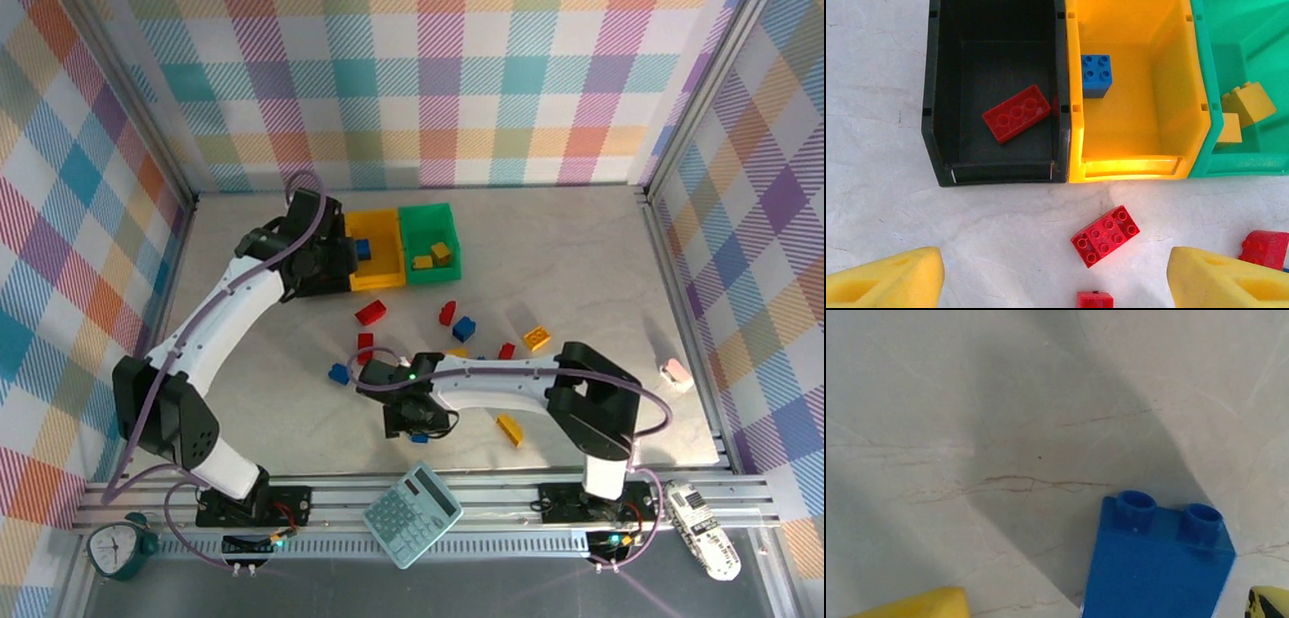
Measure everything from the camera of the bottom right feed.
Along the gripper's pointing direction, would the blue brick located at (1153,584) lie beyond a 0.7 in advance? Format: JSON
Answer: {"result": false}
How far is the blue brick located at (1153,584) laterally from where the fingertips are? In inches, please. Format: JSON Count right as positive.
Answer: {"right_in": 0.4}
